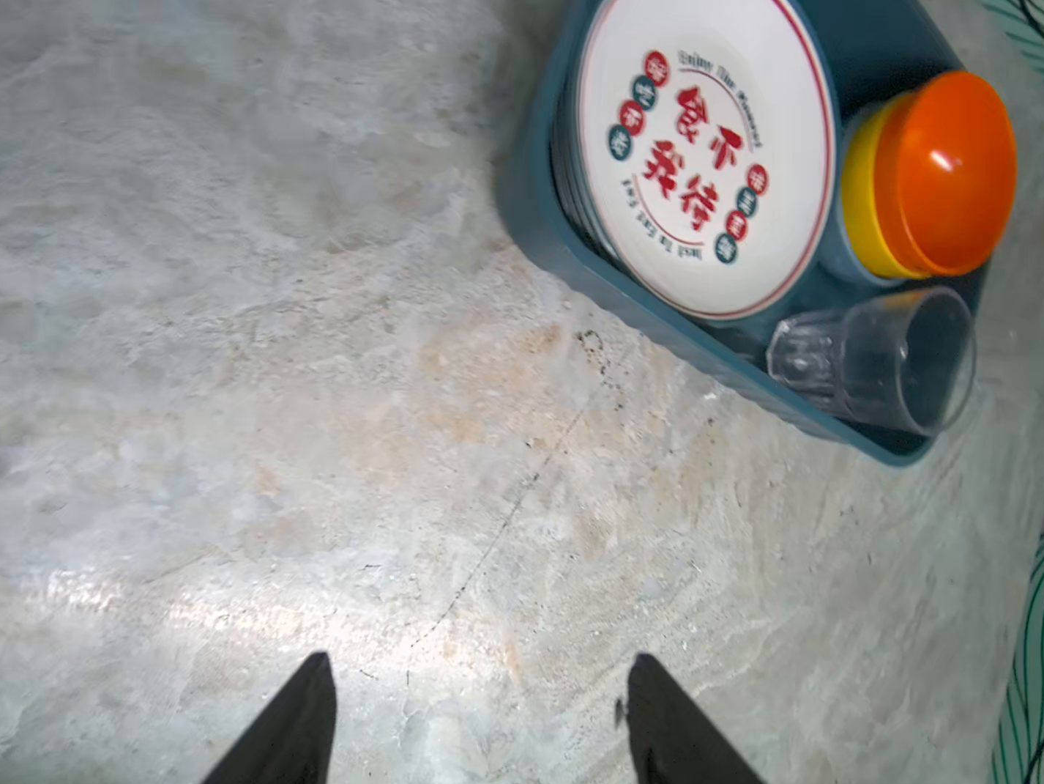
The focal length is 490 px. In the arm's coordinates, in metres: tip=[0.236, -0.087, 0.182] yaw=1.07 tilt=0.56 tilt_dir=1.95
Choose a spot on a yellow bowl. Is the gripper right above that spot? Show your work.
Yellow bowl: at (859, 168)
Spot straight below the gripper: (347, 483)
Gap right in the image ≈ 0.308 m
Gap up in the image ≈ 0.173 m
Image right, in the arm's axes = (cos(yaw), sin(yaw)) = (cos(1.07), sin(1.07)) = (0.480, 0.877)
Image up, in the arm's axes = (-sin(yaw), cos(yaw)) = (-0.877, 0.480)
Move = gap right · image right + gap up · image up = 0.308 · (0.480, 0.877) + 0.173 · (-0.877, 0.480) = (-0.004, 0.353) m
Goal = tip + move = (0.236, -0.087) + (-0.004, 0.353) = (0.232, 0.266) m
Length of the move = √((-0.004)² + 0.353²) = 0.353 m
Lined up (within 0.02 m)? 0.353 ≥ 0.02, so no
